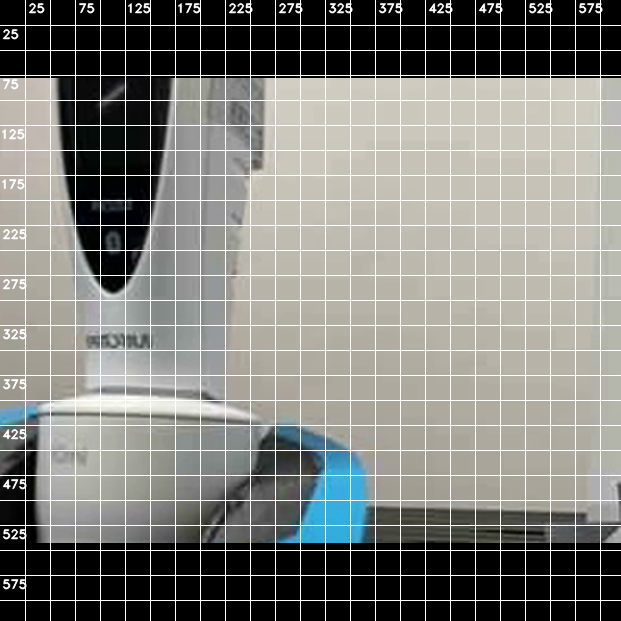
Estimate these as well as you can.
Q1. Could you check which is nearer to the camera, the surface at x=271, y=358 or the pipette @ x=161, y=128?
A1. the pipette @ x=161, y=128

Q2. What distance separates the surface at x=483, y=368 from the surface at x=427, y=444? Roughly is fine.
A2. 93 mm

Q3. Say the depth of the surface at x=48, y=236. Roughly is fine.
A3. 1011 mm

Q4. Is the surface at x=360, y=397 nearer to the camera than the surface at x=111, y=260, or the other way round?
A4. the surface at x=111, y=260

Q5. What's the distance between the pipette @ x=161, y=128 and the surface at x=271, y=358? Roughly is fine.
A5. 825 mm

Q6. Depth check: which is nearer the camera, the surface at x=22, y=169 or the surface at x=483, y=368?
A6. the surface at x=483, y=368

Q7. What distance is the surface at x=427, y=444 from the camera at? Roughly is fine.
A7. 895 mm

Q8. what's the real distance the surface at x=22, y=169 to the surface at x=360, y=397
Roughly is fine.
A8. 410 mm

